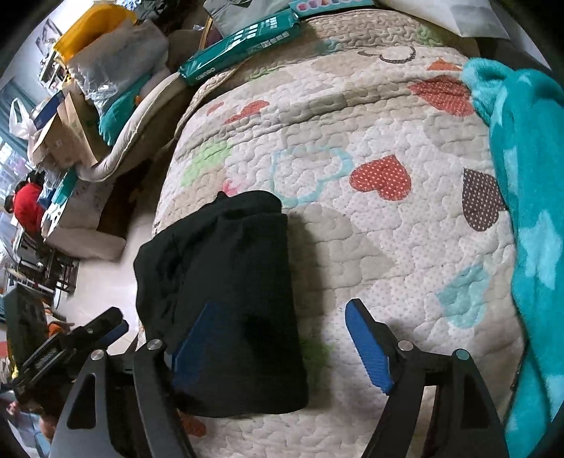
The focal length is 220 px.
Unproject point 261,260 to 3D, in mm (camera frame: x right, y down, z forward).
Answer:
(-12, 13, 157)

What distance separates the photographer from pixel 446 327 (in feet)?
0.406

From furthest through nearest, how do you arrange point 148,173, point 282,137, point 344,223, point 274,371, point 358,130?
1. point 148,173
2. point 282,137
3. point 358,130
4. point 344,223
5. point 274,371

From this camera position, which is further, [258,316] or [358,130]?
[358,130]

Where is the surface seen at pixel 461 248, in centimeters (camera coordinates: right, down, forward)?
(15.8, 0.5, 13.8)

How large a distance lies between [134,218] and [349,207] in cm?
126.4

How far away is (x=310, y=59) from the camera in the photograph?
12.96 inches

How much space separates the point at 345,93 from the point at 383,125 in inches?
2.64

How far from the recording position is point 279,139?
0.267 m

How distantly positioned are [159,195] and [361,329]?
3.906ft

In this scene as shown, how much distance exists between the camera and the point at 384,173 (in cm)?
19.5

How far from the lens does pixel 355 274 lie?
0.174m

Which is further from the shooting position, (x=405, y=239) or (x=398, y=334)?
(x=405, y=239)

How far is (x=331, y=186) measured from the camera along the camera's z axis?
21.4cm

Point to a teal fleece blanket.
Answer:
[528, 211]

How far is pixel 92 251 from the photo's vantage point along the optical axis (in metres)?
0.892

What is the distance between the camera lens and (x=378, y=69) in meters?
0.237

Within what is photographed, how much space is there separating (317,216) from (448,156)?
165mm
